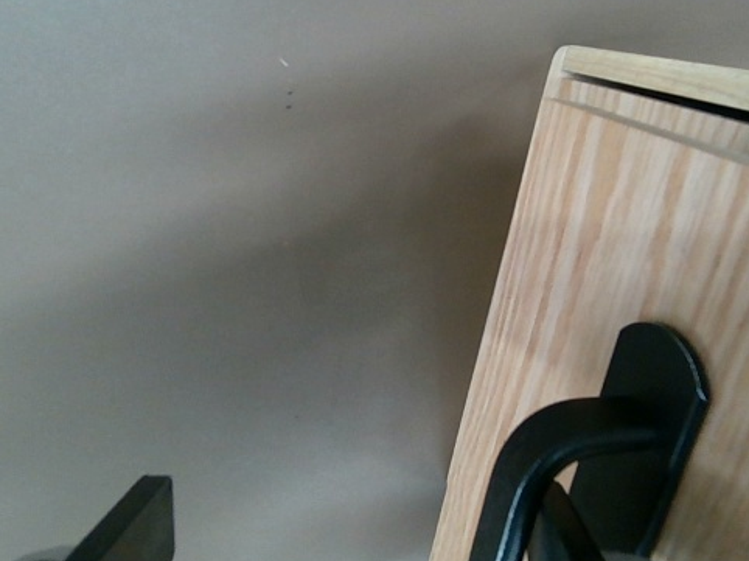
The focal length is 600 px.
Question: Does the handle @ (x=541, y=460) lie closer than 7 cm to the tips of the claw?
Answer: Yes.

